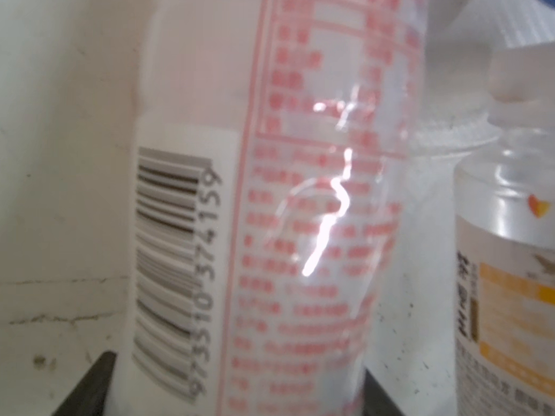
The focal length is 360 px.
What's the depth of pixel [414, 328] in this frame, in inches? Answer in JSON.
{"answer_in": 5.5}
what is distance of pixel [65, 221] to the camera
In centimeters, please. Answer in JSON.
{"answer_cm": 9.1}
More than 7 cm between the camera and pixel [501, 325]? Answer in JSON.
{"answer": true}
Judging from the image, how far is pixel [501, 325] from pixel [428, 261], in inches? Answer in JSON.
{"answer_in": 1.3}
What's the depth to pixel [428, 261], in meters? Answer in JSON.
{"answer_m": 0.134}
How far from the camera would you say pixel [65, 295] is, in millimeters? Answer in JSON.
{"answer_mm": 98}
